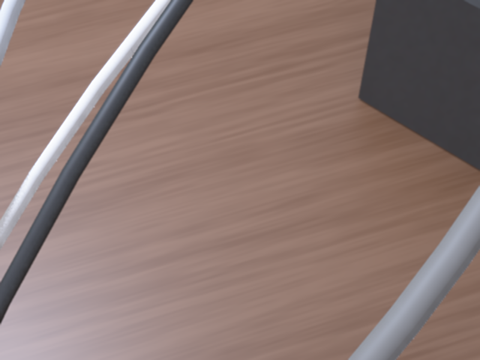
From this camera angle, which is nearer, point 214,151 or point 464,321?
point 464,321

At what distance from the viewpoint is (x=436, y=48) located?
445 millimetres

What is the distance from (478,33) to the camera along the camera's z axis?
41.8 centimetres

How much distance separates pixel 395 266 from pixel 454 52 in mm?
119

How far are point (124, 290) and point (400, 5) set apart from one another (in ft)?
0.693

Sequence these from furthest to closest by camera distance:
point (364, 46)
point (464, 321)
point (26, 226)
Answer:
point (364, 46), point (26, 226), point (464, 321)

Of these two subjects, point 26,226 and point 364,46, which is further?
point 364,46

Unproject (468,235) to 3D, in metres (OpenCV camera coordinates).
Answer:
(0.073, 0.018, 0.269)

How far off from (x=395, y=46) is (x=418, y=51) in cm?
1.5

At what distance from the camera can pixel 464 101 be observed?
1.506ft

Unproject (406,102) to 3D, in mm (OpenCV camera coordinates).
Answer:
(98, -46, 493)

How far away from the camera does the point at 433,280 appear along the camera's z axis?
267 millimetres

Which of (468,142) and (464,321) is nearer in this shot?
(464,321)

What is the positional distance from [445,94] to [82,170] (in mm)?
329

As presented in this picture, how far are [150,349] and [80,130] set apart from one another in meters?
0.149

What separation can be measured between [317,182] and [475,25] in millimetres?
129

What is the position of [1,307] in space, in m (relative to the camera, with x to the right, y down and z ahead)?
(-0.050, 0.026, 0.174)

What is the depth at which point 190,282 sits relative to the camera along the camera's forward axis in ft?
1.492

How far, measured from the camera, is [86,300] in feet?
1.474

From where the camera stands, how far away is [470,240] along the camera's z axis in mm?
269

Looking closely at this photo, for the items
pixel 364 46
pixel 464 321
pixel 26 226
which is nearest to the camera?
pixel 464 321

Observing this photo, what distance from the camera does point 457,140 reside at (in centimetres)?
48.6

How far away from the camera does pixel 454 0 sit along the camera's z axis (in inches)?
16.27
